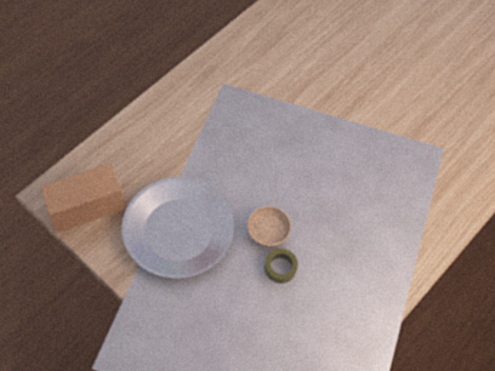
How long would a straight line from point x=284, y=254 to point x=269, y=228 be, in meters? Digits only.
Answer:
0.052
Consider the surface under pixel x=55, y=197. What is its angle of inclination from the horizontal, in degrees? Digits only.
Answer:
0
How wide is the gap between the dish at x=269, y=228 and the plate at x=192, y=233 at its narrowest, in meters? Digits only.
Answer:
0.021
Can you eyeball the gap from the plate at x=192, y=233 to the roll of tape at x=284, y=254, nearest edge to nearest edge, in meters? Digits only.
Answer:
0.056
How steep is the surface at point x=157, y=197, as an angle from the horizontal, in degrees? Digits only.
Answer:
26
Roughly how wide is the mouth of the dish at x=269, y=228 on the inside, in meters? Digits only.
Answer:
0.061
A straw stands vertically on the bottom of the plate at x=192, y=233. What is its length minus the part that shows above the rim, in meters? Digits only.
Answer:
0.015
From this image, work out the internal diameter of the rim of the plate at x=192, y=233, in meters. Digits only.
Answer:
0.160
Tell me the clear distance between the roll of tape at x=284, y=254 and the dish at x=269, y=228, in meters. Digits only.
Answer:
0.005
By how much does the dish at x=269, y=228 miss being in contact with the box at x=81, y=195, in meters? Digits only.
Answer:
0.188
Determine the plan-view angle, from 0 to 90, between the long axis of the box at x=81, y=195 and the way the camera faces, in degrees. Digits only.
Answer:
62
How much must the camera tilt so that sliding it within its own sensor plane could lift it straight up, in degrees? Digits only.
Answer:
61
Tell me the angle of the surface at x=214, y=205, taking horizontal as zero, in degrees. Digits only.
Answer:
26
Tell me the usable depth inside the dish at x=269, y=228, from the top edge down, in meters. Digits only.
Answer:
0.017
